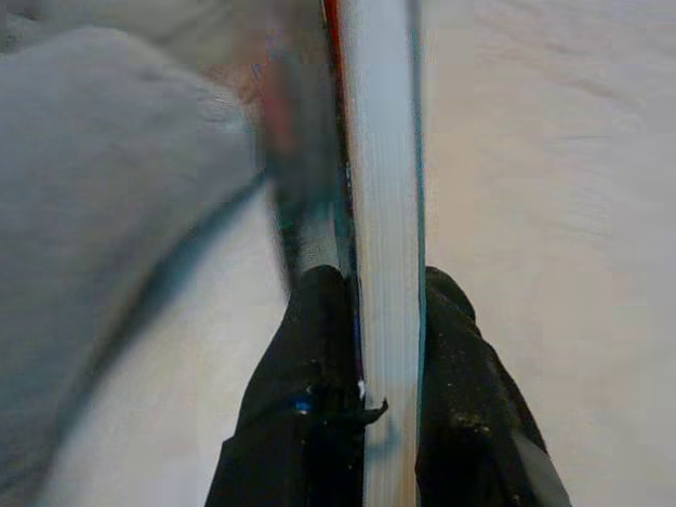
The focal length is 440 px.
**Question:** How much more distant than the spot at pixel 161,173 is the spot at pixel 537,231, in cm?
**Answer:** The gap is 5.1 cm.

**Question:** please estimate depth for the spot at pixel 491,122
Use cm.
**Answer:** It's about 50.1 cm away.

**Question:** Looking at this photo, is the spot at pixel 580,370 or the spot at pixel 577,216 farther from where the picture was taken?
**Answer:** The spot at pixel 577,216, by depth.

